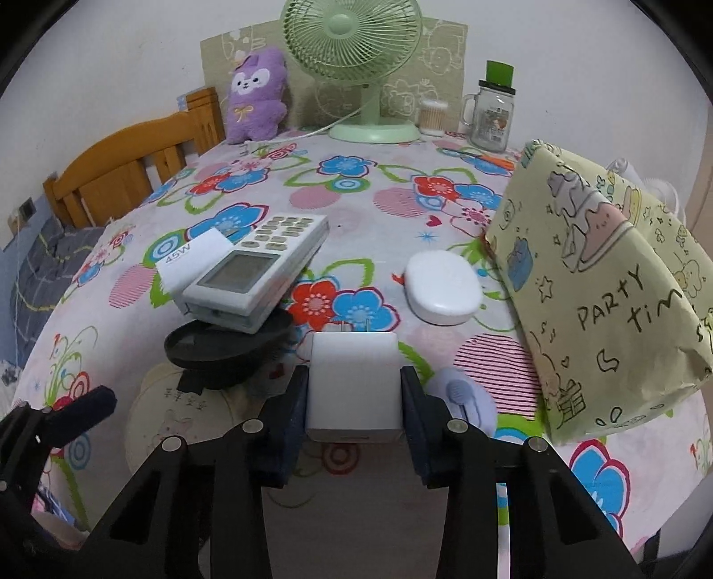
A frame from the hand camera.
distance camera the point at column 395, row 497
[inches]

3.7 inches

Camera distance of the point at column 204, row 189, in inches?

11.9 inches

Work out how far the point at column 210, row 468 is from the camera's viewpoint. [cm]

6.2 centimetres

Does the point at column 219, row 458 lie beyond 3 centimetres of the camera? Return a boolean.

true

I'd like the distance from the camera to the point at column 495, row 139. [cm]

38.8 centimetres

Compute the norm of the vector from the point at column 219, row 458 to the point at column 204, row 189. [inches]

13.9 inches

